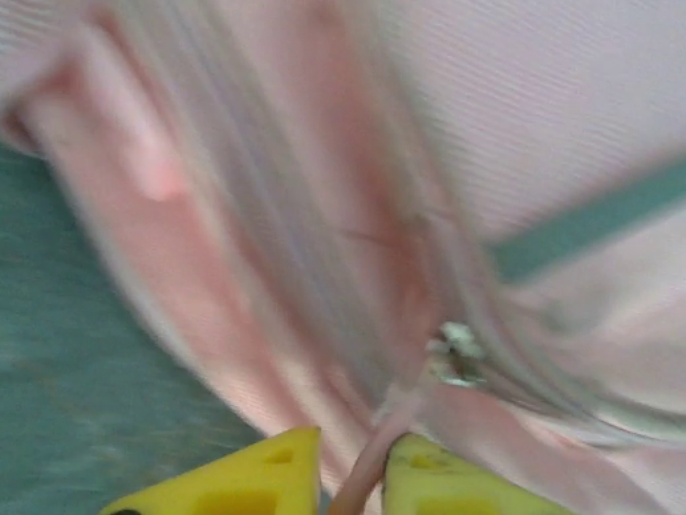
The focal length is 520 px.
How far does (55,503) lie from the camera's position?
0.13m

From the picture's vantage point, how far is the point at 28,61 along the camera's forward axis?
12.4 cm

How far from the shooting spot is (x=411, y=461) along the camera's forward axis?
0.265 ft

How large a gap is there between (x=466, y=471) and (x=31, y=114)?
0.13m

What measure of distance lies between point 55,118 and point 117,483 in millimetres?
97

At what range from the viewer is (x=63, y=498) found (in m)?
0.13

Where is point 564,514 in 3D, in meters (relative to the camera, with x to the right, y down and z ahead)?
(0.028, 0.032, 0.064)

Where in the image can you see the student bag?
(561, 76)

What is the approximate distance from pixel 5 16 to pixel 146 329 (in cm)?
8.6

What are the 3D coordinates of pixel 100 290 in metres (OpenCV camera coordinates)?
(-0.072, 0.010, 0.153)

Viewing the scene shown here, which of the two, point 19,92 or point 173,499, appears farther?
point 19,92

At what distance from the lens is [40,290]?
5.80 inches

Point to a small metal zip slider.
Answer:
[459, 352]

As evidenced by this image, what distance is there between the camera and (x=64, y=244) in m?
0.15

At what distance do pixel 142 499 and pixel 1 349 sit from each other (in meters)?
0.10

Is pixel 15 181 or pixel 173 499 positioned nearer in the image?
pixel 173 499

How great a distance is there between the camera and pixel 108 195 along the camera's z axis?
13.1 cm

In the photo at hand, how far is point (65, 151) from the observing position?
131 mm
